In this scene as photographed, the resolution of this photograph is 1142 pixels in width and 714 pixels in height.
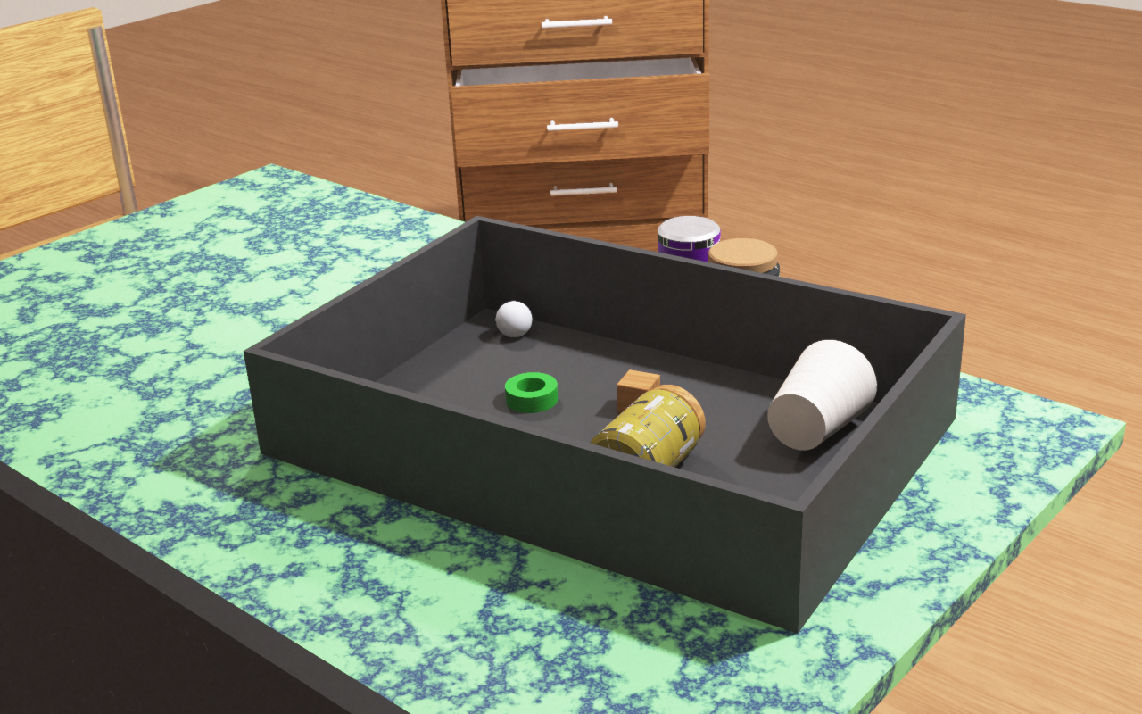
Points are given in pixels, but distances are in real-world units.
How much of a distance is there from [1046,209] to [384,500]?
9.213 feet

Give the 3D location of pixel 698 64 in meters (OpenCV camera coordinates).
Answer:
(0.257, -0.590, 2.820)

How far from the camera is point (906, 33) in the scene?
5319 mm

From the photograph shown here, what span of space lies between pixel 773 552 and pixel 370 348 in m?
0.592

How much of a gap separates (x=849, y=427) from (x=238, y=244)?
36.98 inches

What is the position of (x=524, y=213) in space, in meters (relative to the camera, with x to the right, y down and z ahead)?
(-0.095, -0.290, 2.829)

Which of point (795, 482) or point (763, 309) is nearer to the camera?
point (795, 482)

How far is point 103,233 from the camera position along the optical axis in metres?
2.010

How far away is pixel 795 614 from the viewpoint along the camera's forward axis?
1.144 m

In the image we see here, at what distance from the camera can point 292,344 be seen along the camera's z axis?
1.433 m

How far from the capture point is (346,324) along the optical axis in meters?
1.501

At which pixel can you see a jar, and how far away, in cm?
[657,427], 132.0 cm

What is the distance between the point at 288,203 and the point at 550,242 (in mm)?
617

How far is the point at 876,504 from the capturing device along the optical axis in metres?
1.267

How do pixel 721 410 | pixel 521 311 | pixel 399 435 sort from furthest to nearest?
1. pixel 521 311
2. pixel 721 410
3. pixel 399 435

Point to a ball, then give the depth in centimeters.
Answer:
[514, 319], 162.4 centimeters

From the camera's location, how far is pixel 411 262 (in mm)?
1577

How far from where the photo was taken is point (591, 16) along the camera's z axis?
2.650m

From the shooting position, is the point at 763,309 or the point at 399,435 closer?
the point at 399,435
